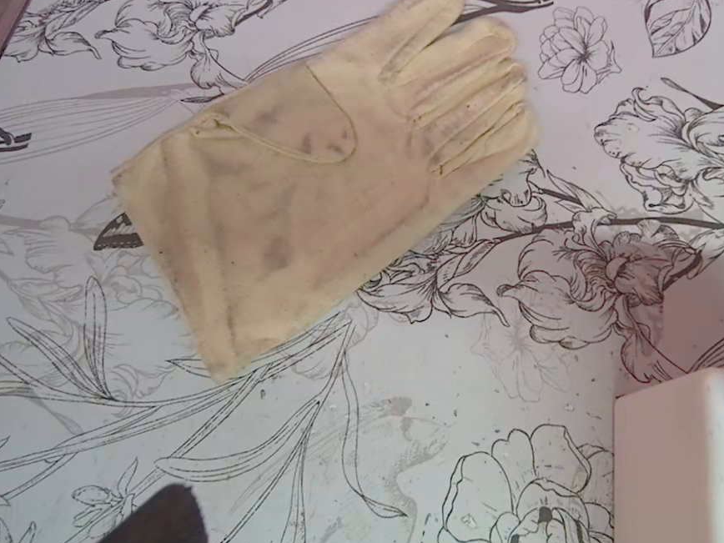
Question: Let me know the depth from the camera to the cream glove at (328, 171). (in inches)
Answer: 13.0 in or so.

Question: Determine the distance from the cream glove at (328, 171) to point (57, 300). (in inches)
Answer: I get 5.9 in.

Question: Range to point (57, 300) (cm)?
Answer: It's about 33.4 cm away.

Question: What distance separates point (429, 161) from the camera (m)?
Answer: The camera is 0.320 m from point (429, 161).

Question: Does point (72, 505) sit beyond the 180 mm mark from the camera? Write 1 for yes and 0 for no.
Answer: 1

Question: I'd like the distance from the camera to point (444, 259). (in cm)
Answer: 31.3 cm, roughly.

